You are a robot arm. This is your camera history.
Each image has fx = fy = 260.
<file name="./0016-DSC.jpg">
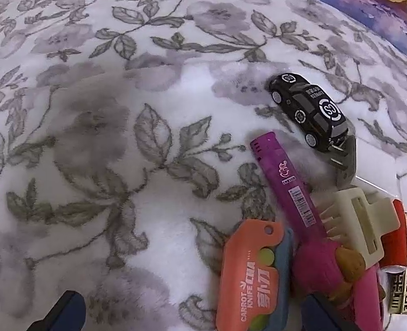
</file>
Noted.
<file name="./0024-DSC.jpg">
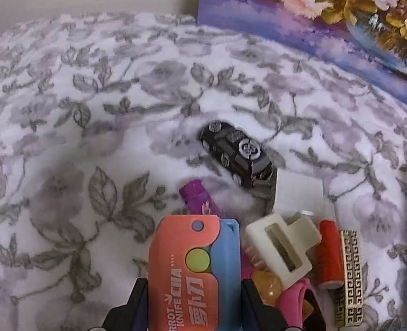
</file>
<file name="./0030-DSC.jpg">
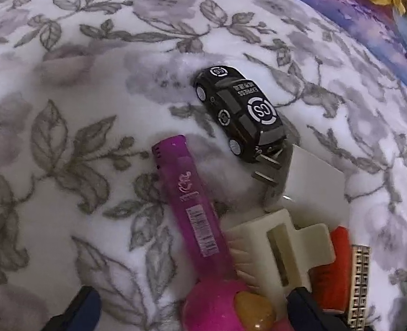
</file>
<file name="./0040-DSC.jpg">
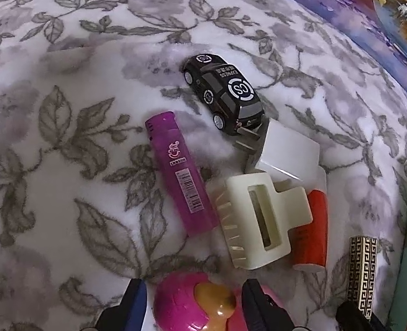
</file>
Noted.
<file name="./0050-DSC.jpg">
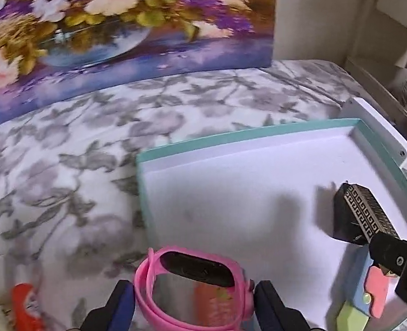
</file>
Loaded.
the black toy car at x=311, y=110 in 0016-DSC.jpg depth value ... 17.4 centimetres
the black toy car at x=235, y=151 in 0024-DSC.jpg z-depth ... 21.0 centimetres
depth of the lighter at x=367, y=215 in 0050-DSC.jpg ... 15.6 centimetres
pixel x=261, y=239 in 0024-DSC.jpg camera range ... 16.4 centimetres
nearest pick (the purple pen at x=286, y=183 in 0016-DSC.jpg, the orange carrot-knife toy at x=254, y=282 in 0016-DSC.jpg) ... the orange carrot-knife toy
